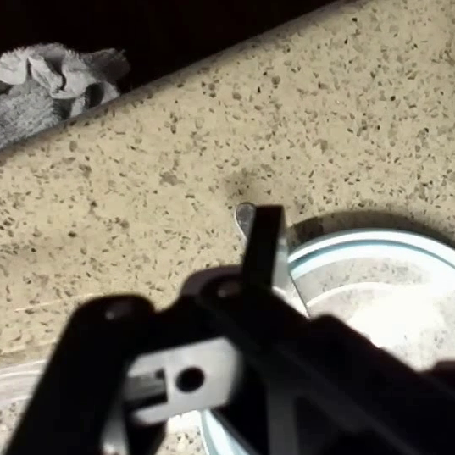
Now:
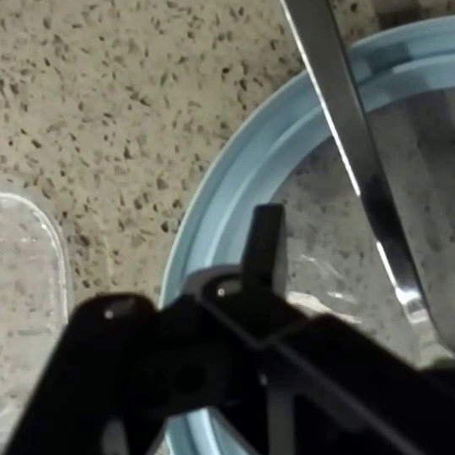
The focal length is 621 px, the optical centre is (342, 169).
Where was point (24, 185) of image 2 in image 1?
hidden
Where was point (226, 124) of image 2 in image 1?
hidden
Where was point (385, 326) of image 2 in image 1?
hidden
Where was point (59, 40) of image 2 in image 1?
[94, 260]
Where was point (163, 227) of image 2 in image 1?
hidden
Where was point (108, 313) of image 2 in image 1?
on the gripper
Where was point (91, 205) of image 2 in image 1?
hidden
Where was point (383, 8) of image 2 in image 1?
[296, 220]
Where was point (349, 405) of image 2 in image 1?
on the gripper
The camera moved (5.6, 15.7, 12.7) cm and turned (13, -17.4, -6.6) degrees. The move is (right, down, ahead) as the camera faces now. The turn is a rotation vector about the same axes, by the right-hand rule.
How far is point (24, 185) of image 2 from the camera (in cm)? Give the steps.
In image 1: hidden, so can't triangulate
Depth ~ 20.7 cm
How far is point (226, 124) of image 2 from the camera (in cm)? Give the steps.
In image 1: hidden, so can't triangulate
Depth ~ 19.9 cm
